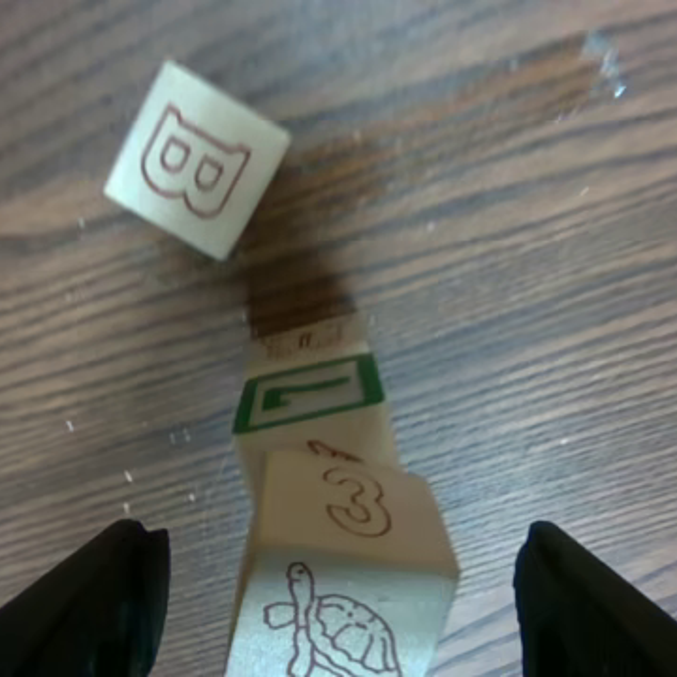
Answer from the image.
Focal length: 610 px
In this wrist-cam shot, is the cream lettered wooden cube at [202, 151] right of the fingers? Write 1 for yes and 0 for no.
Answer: 0
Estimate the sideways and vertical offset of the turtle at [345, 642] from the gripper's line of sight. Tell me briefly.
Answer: 0.005 m right and 0.005 m down, roughly.
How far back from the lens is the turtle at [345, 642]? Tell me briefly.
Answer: Roughly 0.087 m from the viewpoint.
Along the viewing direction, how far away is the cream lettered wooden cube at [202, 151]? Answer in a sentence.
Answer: I'd estimate 0.125 m.
